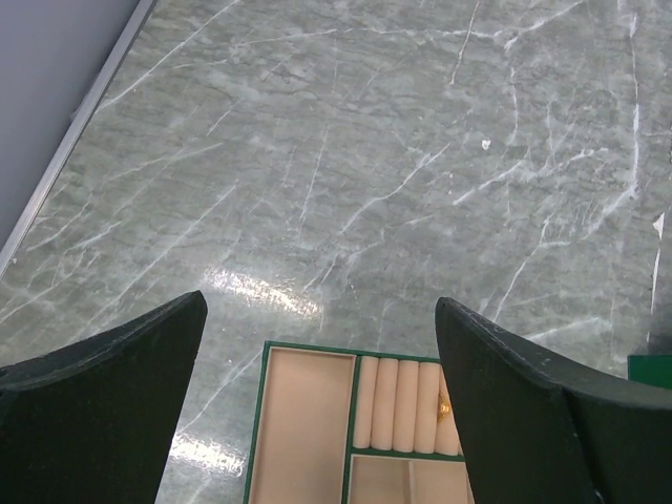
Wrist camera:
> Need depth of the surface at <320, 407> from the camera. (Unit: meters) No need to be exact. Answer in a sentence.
The surface at <320, 407> appears at a camera distance of 0.30 meters.
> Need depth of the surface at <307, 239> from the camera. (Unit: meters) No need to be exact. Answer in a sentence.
The surface at <307, 239> appears at a camera distance of 0.33 meters.
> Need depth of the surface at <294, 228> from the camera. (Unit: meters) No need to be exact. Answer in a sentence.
The surface at <294, 228> appears at a camera distance of 0.33 meters.
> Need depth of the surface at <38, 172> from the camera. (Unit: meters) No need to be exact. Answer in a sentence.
The surface at <38, 172> appears at a camera distance of 0.34 meters.
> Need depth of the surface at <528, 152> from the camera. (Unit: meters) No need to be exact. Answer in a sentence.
The surface at <528, 152> appears at a camera distance of 0.38 meters.
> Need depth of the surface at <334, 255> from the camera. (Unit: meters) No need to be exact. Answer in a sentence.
The surface at <334, 255> appears at a camera distance of 0.33 meters.
